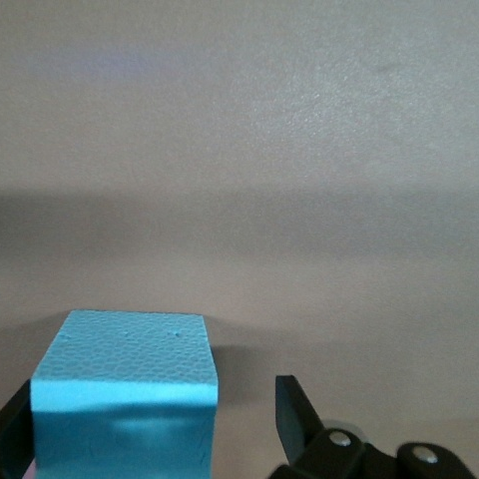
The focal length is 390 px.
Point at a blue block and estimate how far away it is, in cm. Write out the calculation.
Position in the image: (125, 381)
Edges: (31, 394), (217, 394)
Size in pixels = 217 − 31 = 186 px
Real size ≈ 5.7 cm
Distance from the camera = focal length × real size / size in pixels = 390 × 5.7 / 186 = 12.0 cm
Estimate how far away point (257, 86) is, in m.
0.159
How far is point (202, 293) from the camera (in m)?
0.175
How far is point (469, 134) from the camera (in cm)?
16.8
